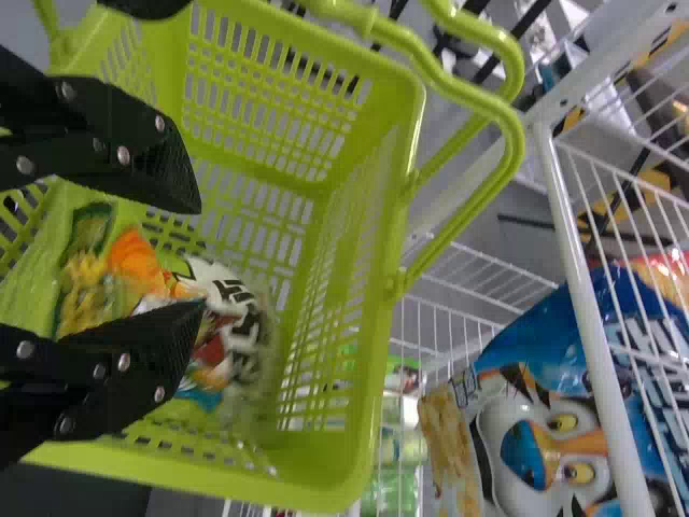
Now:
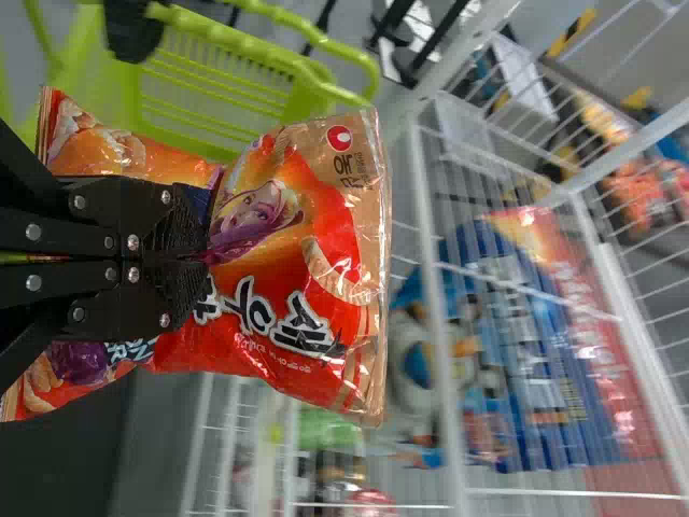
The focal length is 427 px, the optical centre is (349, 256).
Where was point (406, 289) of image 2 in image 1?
[501, 344]
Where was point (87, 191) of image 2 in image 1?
on the gripper
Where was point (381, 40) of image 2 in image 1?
[444, 50]
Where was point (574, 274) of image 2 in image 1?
out of view
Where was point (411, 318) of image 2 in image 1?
[513, 386]
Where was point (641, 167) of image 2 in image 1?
out of view
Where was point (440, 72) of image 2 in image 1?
[596, 67]
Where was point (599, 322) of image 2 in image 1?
out of view
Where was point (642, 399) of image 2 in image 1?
out of view
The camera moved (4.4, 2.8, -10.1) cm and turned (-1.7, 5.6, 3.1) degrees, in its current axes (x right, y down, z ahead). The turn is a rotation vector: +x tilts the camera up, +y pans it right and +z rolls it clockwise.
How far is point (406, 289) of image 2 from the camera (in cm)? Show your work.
In image 1: (501, 344)
Lens distortion: small
Corrected for the turn = (501, 344) rotated by (1.7, -5.6, -3.1) degrees = (459, 322)
Parallax in x = 459 - 406 = 53 px
Pixels from centre = 459 - 349 = 110 px
Depth = (focal length × move right - pixels from centre × move ahead) / parallax = (427 × 4.4 - 110 × (-10.1)) / 53 = (1878.8 - (-1111)) / 53 = 2989.8 / 53 = 56.4 cm
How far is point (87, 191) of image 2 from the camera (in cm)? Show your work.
In image 1: it moves with the camera, so can't triangulate
Estimated depth ≈ 11.6 cm
